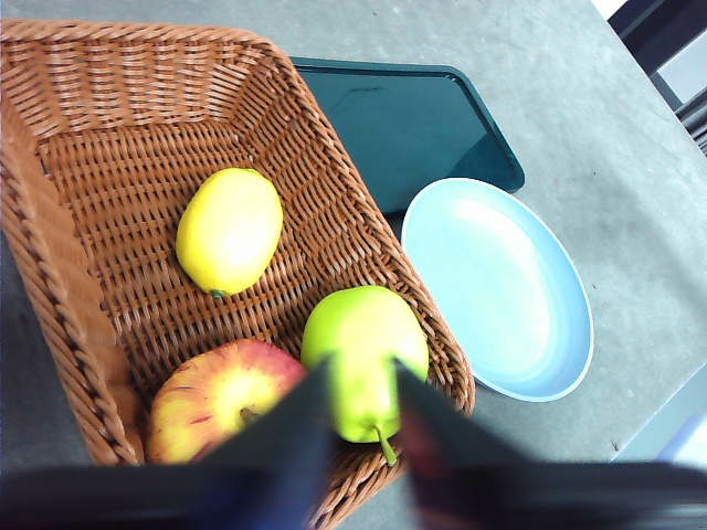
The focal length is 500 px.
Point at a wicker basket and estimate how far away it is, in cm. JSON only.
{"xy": [67, 332], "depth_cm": 20.6}
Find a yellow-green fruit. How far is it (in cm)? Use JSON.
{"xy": [365, 332], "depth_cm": 25.4}
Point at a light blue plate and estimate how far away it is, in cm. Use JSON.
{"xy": [497, 287], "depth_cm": 43.9}
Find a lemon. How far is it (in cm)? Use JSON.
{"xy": [228, 230], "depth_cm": 26.6}
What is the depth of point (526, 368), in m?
0.412
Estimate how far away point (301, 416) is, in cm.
9.3
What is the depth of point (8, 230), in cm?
21.7
